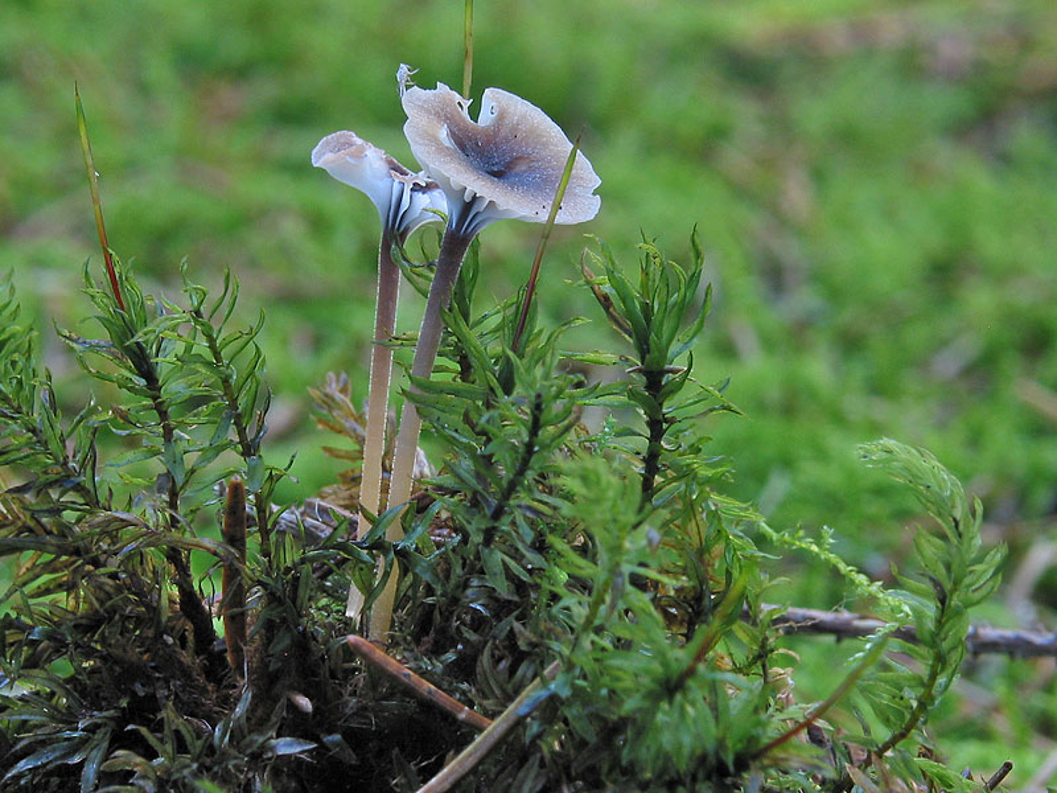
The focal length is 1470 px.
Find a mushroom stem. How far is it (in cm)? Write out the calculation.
Position in the image: (410, 413)
Opposite edges: (374, 639), (449, 226)
Size in the image = √((449 − 374)² + (639 − 226)²) = 420 px
Physical size ≈ 4.1 cm
Depth = focal length × physical size / size in the image = 1470 × 4.1 / 420 = 14.3 cm
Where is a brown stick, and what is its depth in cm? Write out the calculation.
Position in the image: (234, 575)
Opposite edges: (237, 477), (239, 676)
Size in the image = √((239 − 237)² + (676 − 477)²) = 199 px
Physical size ≈ 2.0 cm
Depth = focal length × physical size / size in the image = 1470 × 2.0 / 199 = 14.8 cm
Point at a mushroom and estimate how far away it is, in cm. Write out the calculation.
Position in the image: (477, 198)
Opposite edges: (370, 635), (509, 95)
Size in the image = √((509 − 370)² + (635 − 95)²) = 558 px
Physical size ≈ 5.4 cm
Depth = focal length × physical size / size in the image = 1470 × 5.4 / 558 = 14.2 cm
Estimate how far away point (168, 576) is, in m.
0.155
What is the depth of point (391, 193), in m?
0.152
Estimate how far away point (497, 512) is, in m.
0.143
